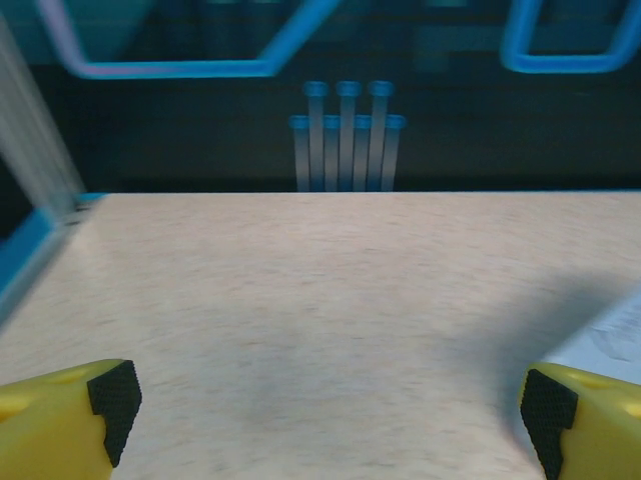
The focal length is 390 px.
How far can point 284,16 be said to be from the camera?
39.1 centimetres

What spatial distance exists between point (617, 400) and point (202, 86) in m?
0.46

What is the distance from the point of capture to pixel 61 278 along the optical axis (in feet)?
1.28

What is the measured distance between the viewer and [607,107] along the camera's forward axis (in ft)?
1.47

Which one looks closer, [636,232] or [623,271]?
[623,271]

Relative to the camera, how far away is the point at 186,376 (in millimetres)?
308

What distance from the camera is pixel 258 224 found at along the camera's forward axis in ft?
1.49

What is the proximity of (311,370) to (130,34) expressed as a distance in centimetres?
38.3

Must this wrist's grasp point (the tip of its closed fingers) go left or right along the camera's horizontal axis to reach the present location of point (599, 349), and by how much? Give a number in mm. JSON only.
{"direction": "right", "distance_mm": 168}

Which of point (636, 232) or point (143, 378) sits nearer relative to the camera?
point (143, 378)

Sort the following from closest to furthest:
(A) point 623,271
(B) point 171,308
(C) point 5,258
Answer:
(B) point 171,308 → (A) point 623,271 → (C) point 5,258

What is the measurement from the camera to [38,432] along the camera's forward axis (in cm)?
6.4

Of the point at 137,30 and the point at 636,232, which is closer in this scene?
the point at 137,30

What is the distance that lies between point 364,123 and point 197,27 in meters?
0.21

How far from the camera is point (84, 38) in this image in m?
0.41

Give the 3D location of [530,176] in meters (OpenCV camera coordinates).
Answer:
(0.276, -0.083, 0.509)

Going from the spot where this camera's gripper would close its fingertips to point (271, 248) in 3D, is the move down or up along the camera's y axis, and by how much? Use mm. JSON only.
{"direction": "up", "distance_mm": 24}

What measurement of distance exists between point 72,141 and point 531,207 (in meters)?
0.57

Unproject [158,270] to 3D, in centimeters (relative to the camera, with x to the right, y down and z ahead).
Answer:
(-16.6, 3.2, 39.9)

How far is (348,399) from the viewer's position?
0.29 meters

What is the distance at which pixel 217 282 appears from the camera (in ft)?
1.26

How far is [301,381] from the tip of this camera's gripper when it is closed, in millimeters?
224

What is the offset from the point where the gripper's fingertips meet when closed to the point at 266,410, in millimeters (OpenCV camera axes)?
(-41, 92, 193)

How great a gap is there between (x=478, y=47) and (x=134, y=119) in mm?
397

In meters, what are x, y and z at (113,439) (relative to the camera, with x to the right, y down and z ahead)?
(-0.046, 0.044, 0.086)

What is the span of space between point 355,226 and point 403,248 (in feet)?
0.20

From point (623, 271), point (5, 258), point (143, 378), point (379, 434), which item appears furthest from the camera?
point (5, 258)
